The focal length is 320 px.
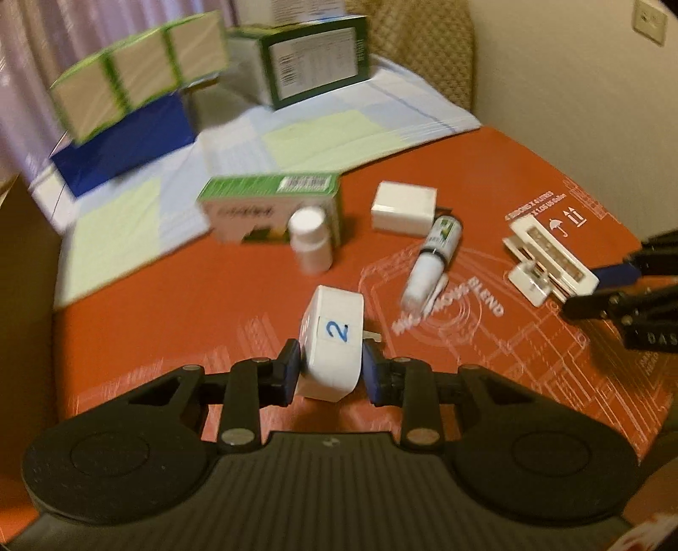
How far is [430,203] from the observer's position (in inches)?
9.85

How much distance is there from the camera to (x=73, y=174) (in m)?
0.343

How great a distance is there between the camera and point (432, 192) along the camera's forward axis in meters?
0.259

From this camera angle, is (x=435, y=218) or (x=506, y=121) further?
(x=506, y=121)

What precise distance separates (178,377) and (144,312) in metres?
0.192

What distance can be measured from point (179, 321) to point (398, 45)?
75.3 centimetres

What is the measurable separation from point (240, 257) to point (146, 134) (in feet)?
0.909

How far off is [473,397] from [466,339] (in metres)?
0.139

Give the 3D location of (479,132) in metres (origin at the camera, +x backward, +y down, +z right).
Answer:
(-0.373, -0.190, 0.204)

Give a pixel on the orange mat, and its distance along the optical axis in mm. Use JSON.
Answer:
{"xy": [169, 304], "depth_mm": 242}

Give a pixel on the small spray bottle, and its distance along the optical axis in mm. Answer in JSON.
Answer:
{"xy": [429, 266], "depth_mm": 218}

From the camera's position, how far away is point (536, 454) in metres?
0.046

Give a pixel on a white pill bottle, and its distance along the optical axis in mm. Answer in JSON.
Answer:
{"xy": [312, 242], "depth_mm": 223}

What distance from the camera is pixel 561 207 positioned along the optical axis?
0.890ft

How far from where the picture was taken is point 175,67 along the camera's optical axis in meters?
0.322

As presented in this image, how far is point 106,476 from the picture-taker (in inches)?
1.52

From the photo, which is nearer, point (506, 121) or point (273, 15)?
point (273, 15)

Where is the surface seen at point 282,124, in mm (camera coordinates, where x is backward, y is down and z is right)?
(-414, -206, -71)

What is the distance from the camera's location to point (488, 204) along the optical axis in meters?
0.282

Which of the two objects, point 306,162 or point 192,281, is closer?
point 192,281
